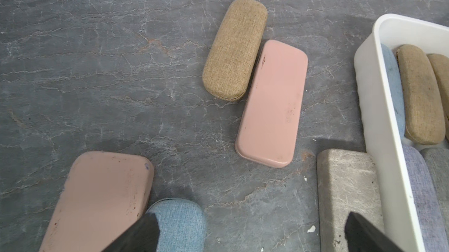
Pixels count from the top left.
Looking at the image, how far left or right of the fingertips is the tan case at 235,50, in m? 0.023m left
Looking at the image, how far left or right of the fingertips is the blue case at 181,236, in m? 0.065m left
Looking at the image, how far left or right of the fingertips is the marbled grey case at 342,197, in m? 0.102m right
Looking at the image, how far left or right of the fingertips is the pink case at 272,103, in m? 0.025m right
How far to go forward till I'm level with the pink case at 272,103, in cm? ~17.0cm
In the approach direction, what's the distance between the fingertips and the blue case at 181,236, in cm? ~5.3cm
